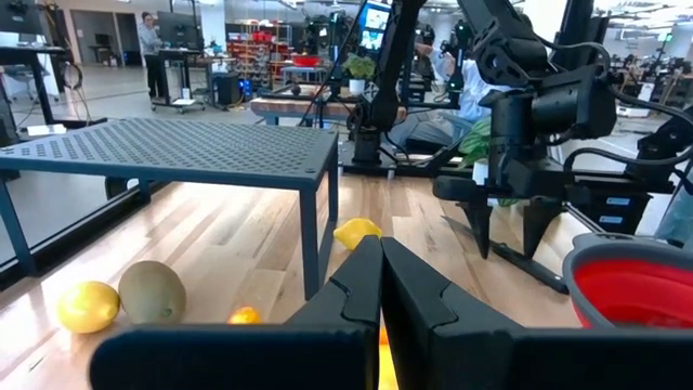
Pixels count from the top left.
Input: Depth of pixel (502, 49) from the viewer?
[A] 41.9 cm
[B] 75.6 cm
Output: [A]
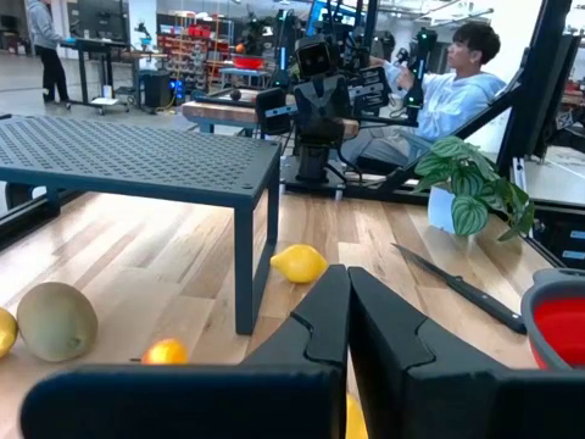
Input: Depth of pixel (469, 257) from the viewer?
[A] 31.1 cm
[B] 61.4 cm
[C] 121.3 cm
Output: [B]
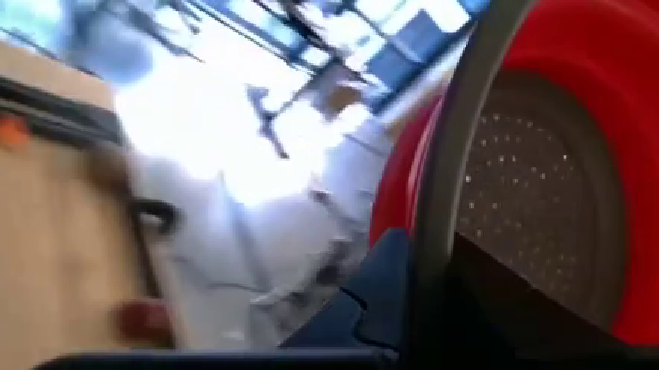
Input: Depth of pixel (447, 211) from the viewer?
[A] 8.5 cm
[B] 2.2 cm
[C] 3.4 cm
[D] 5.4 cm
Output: [A]
